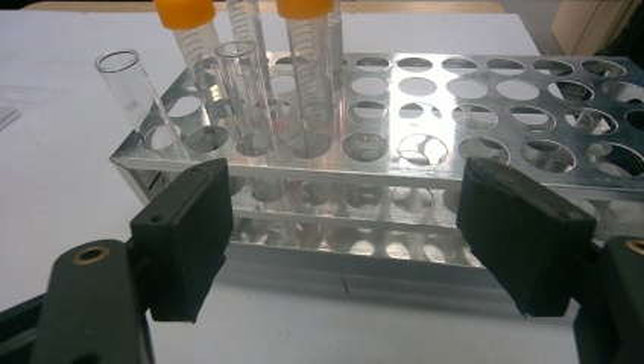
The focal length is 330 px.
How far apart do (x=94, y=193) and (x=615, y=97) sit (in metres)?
0.311

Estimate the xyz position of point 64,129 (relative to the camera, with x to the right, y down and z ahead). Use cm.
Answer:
(-22.6, -4.6, 28.8)

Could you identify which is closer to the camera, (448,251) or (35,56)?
(448,251)

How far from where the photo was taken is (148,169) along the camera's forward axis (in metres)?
0.145

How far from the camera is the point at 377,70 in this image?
0.584ft

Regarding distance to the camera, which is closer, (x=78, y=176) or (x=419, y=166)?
(x=419, y=166)

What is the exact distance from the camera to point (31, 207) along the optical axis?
227mm

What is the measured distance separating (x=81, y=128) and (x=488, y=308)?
337mm

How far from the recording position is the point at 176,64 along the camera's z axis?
35.8 centimetres

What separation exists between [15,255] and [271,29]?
0.333 metres

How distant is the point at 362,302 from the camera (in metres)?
0.167

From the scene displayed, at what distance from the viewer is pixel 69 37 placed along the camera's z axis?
0.431 meters

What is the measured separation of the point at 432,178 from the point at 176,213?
0.293 ft

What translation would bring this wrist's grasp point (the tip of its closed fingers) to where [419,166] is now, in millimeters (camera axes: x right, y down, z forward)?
(29, -13, 15)

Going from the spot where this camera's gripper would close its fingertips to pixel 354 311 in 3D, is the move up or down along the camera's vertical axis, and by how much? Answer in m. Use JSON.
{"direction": "down", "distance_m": 0.058}

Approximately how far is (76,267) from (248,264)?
12.9 centimetres

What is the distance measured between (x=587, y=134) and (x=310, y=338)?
147 millimetres

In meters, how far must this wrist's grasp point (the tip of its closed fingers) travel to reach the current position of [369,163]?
0.025

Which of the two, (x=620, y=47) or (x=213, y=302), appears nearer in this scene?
(x=213, y=302)

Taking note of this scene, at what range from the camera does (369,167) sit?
0.422ft

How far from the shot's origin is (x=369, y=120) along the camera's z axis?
146 millimetres

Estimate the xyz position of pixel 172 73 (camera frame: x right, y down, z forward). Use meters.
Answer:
(-0.157, -0.114, 0.345)

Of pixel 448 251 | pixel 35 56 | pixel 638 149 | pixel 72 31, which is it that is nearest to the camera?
pixel 638 149

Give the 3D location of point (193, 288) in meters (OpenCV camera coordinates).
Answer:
(-0.028, 0.024, 0.073)

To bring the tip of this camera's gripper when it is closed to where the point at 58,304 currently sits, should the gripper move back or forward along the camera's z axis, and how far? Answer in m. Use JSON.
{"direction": "back", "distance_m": 0.060}

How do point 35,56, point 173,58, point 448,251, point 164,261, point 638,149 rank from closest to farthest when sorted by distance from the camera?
point 164,261 < point 638,149 < point 448,251 < point 173,58 < point 35,56

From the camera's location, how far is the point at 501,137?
0.437 ft
